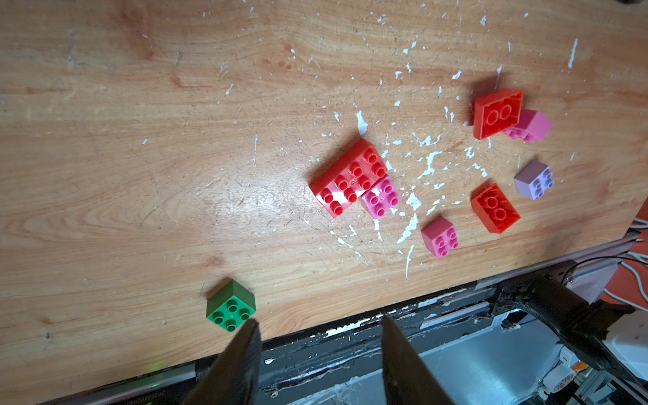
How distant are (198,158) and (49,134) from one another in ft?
0.275

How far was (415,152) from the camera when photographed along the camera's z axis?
0.247 metres

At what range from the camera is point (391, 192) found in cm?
23.4

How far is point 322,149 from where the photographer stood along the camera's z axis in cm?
21.2

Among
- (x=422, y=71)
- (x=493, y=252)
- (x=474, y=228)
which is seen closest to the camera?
(x=422, y=71)

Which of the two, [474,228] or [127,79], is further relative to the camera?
[474,228]

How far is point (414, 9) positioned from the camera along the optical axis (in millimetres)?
187

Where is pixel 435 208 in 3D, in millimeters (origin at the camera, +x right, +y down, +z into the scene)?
(129, 6, 292)

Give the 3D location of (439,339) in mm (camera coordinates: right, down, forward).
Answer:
(192, 213, 431)

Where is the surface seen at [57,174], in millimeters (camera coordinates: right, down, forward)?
(-174, -17, 155)

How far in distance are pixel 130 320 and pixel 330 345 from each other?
23.1cm

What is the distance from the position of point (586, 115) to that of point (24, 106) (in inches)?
21.21

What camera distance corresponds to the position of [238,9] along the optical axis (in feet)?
0.492

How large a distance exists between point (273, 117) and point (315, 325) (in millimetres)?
234

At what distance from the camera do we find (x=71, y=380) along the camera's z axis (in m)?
0.224

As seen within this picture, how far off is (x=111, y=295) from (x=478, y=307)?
0.507m

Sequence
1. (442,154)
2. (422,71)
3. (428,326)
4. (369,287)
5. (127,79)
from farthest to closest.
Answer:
1. (428,326)
2. (369,287)
3. (442,154)
4. (422,71)
5. (127,79)

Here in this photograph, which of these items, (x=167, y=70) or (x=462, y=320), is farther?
(x=462, y=320)

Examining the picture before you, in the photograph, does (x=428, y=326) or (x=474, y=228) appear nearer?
(x=474, y=228)

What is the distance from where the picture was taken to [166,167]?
175 mm

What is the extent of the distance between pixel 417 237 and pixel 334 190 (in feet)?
0.475

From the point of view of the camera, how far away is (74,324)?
20.3cm

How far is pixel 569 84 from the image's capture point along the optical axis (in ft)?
0.925
